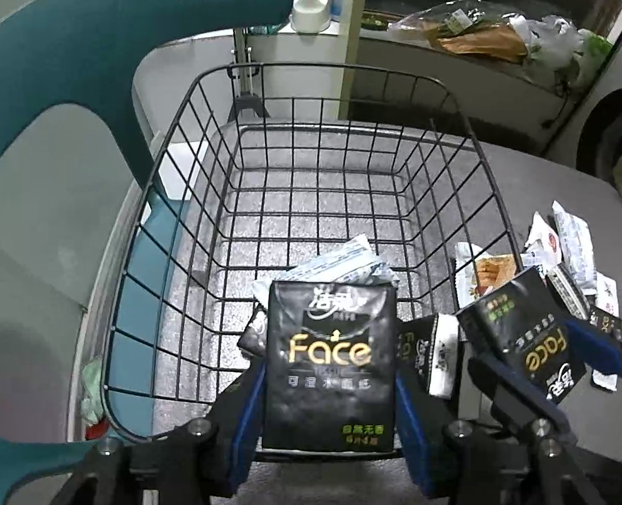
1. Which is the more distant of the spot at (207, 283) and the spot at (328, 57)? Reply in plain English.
Looks like the spot at (328, 57).
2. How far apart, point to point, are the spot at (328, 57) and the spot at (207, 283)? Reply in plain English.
My estimate is 78.6 centimeters.
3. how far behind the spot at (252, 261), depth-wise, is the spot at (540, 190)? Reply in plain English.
Around 9.1 centimeters, I think.
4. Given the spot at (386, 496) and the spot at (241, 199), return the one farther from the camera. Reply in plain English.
I think the spot at (241, 199).
